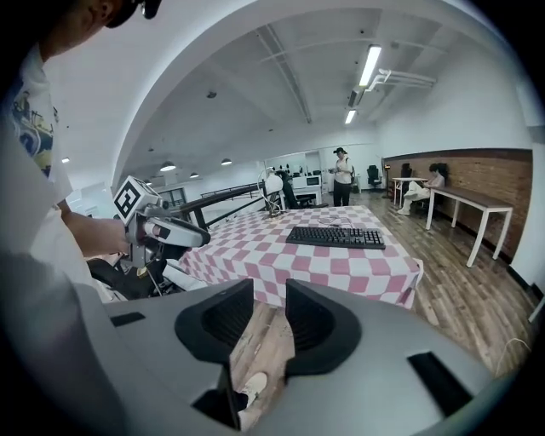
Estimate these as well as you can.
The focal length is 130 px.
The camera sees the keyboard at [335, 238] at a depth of 533 mm.
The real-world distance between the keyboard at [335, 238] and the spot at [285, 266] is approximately 263 mm.
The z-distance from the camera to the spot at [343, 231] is 567 mm.
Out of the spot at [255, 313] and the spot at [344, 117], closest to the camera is the spot at [255, 313].
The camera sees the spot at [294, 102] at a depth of 3435 mm.
